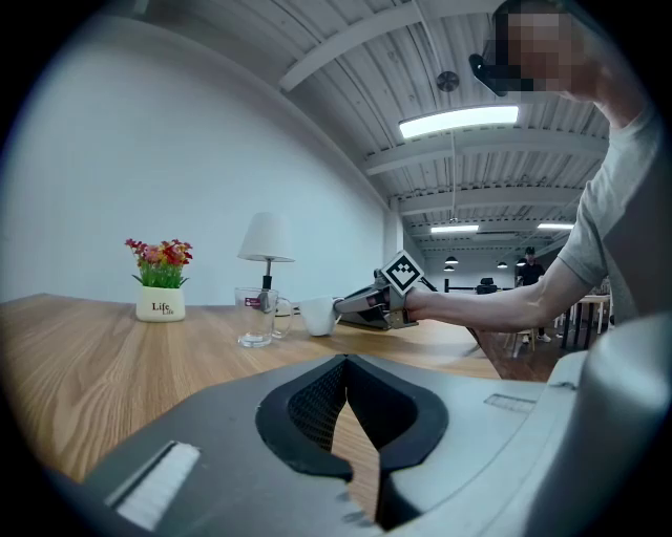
I'd like to know the distance between the point at (294, 191) and the point at (390, 189).
(A) 26.89 m (B) 2.62 m (C) 12.38 m (D) 5.70 m
Answer: B
I'd like to know the distance between the point at (370, 160) and the point at (303, 135).
(A) 2.80 m (B) 0.63 m (C) 1.32 m (D) 0.30 m
Answer: C
I'd like to know the distance between the point at (252, 159) and the point at (266, 175).
(A) 0.17 m (B) 0.28 m
Answer: A
Estimate the distance from the camera to the point at (294, 191).
(A) 1.41 m (B) 0.76 m (C) 2.60 m (D) 0.41 m
Answer: A
